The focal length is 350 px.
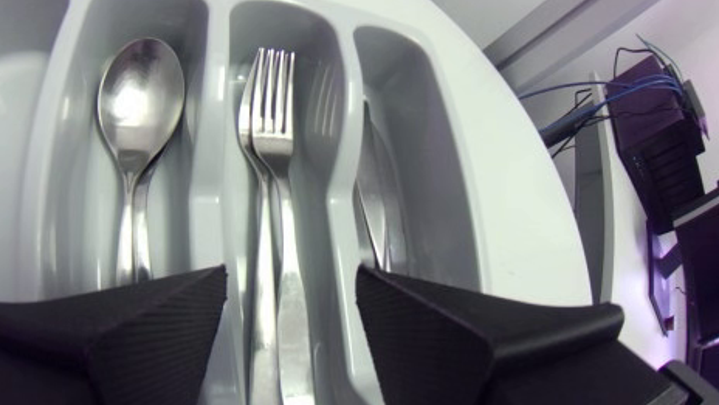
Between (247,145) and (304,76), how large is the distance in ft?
0.163

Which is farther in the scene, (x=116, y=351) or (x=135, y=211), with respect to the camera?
(x=135, y=211)

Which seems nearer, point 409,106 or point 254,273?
point 254,273

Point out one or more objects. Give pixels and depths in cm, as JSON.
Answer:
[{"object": "knife", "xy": [374, 208], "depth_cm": 20.6}, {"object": "spoon", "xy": [138, 92], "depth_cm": 13.1}]

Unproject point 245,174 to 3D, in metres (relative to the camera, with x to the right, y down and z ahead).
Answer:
(-0.057, -0.014, 0.172)

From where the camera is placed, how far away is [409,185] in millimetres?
212

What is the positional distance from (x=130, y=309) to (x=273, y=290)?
0.103 metres

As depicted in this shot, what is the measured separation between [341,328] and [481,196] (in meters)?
0.174

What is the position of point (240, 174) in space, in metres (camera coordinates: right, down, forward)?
(-0.060, -0.014, 0.170)

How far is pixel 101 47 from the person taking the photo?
12.1 cm

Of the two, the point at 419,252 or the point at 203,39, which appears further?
the point at 419,252

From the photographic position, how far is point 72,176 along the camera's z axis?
11.0cm

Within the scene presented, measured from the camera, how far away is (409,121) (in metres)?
0.212

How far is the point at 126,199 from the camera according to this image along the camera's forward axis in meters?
0.130

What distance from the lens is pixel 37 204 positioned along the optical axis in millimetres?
75

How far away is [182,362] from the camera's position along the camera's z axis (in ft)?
0.251

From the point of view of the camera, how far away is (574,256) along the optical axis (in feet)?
1.168

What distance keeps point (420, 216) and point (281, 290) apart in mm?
90
